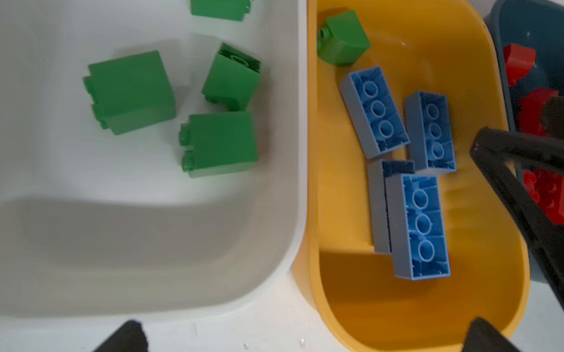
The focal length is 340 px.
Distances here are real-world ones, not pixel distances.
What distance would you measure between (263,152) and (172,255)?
8.4cm

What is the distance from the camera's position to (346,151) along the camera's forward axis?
26.9 centimetres

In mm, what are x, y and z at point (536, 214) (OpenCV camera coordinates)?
(106, 15, 136)

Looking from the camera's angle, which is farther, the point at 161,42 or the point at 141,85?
the point at 161,42

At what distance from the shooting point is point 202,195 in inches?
9.08

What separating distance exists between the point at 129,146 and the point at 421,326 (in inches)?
8.63

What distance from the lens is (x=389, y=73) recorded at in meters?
0.296

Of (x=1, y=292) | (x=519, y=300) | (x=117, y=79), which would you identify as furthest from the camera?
(x=519, y=300)

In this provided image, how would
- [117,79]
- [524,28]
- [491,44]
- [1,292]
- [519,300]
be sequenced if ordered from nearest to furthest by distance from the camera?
1. [1,292]
2. [117,79]
3. [519,300]
4. [491,44]
5. [524,28]

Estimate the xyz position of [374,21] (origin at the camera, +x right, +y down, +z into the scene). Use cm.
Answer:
(8.2, -12.7, 28.2)

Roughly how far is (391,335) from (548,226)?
11.1 cm

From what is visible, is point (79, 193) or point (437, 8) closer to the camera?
point (79, 193)

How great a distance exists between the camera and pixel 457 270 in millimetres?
271

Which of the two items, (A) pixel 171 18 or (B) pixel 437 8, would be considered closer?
(A) pixel 171 18

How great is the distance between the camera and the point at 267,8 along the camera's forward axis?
252mm

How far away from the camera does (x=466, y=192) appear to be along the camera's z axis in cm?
27.0

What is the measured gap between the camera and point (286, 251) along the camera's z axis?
17.8cm

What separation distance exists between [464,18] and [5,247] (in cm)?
34.1

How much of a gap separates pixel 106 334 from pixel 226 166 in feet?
0.360

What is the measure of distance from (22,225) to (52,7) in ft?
0.412

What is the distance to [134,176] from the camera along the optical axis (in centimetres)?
22.0

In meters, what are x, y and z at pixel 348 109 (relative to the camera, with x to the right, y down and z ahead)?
(0.055, -0.051, 0.267)

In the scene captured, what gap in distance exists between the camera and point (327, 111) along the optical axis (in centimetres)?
26.9
